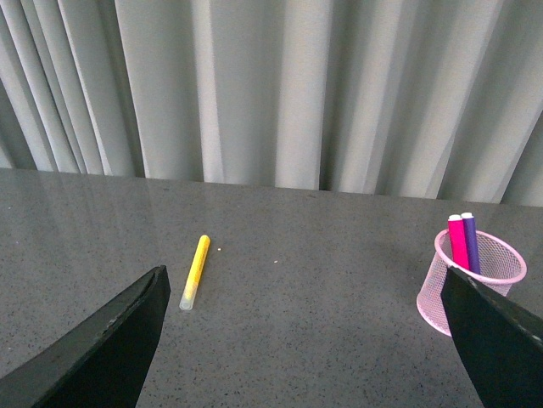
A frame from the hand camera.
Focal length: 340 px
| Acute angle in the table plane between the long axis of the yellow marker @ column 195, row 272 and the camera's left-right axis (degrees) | 88 |
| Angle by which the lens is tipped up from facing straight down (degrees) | 60 |
